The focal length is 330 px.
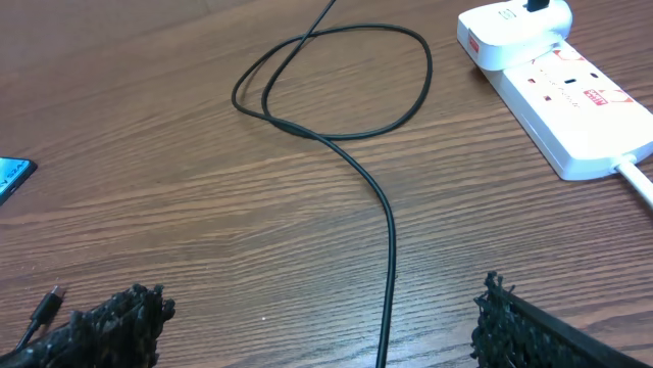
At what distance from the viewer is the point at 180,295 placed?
0.240 metres

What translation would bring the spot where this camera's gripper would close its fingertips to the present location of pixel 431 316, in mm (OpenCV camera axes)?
(62, 42, 96)

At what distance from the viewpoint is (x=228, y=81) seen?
406 millimetres

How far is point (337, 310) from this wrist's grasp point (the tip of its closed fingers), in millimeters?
121

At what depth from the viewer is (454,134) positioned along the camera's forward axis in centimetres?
26.9

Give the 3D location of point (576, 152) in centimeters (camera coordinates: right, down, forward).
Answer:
(15.8, -1.9, 20.4)

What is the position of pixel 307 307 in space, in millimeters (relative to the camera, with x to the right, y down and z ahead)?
(-10, 80, 212)

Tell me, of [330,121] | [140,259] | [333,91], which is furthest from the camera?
[333,91]

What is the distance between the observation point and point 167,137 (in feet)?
1.199

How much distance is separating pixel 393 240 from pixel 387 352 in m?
0.068

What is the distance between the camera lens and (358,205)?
0.819 feet

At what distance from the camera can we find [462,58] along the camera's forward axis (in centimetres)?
32.4

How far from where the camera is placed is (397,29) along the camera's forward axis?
0.383 metres

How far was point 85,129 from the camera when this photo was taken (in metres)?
0.422

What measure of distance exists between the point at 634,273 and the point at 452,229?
95mm

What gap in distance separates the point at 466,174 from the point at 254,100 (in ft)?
0.775

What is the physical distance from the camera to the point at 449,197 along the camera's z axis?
0.235m

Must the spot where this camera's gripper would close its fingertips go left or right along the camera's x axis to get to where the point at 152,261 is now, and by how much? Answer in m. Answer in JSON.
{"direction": "left", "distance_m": 0.138}

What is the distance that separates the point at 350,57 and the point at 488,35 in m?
0.150

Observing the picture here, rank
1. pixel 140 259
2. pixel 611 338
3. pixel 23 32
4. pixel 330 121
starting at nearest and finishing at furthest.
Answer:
pixel 611 338 → pixel 140 259 → pixel 330 121 → pixel 23 32

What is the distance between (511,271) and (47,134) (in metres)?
0.553

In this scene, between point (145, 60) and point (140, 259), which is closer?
point (140, 259)

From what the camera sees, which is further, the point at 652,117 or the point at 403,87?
the point at 403,87

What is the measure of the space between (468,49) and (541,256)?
0.666ft

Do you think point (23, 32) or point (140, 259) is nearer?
point (140, 259)

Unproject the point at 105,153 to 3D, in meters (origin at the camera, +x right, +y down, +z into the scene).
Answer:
(-0.249, -0.033, 0.376)

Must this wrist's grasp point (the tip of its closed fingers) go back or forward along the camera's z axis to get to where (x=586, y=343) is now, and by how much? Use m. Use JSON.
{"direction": "back", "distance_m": 0.033}
